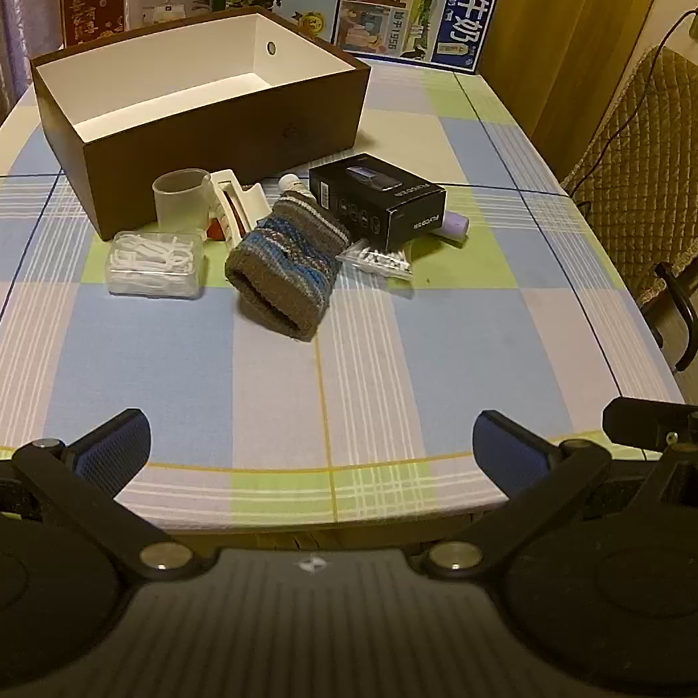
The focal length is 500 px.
(1) If we cropped this photo down to only its left half, would the translucent cup still be in it?
Solution: yes
(2) If tape were laid horizontally from the left edge of the picture, which would it reach using less tape, the translucent cup or the white-capped tube?
Solution: the translucent cup
(3) Which thirds line could the brown box at pixel column 218, row 138 reach without crossing the centre of the frame: left or right?
Solution: left
